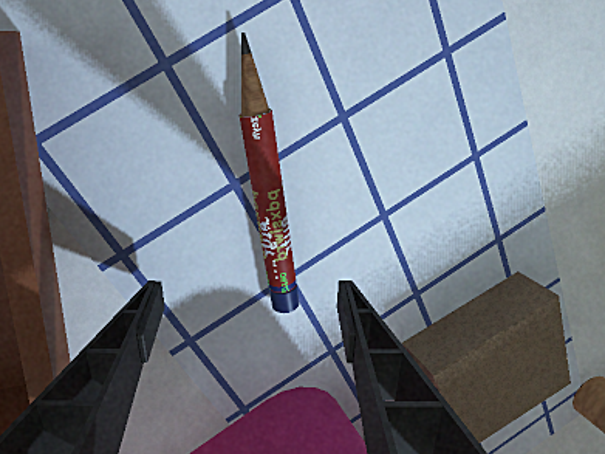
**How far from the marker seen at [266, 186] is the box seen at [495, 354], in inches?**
~6.2 inches

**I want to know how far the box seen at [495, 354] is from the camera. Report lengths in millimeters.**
~265 millimeters

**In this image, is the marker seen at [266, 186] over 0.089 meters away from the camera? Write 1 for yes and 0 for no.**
1

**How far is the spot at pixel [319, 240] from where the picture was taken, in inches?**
~9.1 inches

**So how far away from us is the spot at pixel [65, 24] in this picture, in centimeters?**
~16.0 centimeters

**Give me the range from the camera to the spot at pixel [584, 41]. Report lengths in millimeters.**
~248 millimeters

